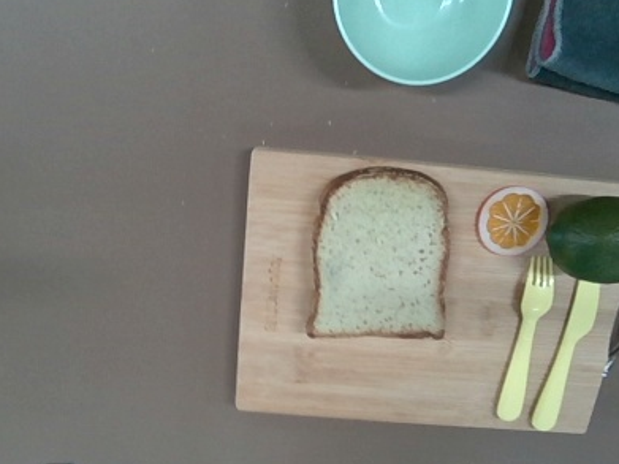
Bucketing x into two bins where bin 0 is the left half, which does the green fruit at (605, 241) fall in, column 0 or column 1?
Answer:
Column 1.
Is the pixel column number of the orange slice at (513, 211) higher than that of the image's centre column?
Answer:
Yes.
